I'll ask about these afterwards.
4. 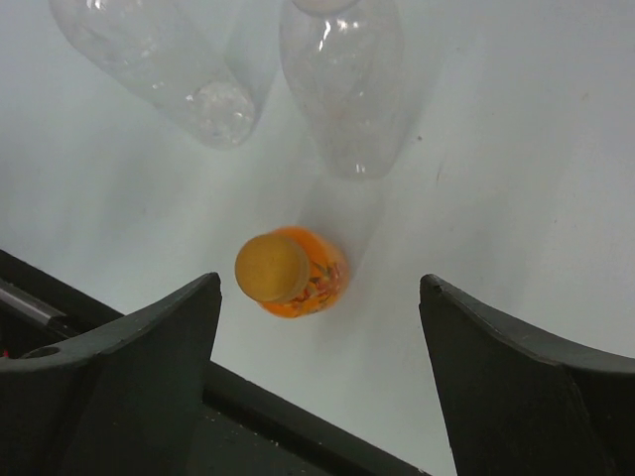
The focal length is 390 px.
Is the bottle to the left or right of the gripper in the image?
left
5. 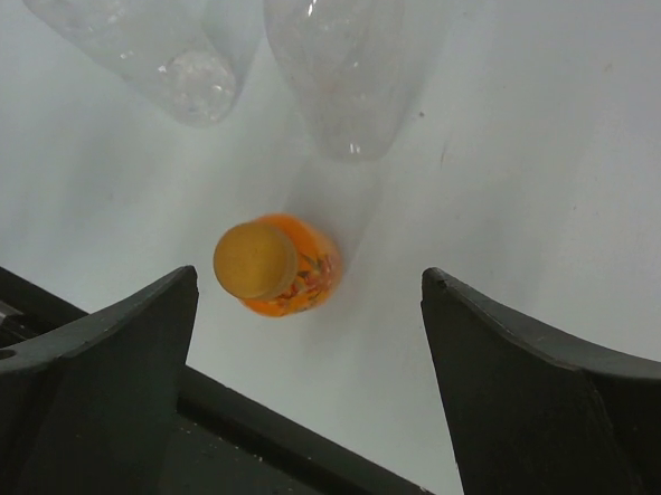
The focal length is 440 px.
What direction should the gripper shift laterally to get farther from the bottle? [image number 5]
right
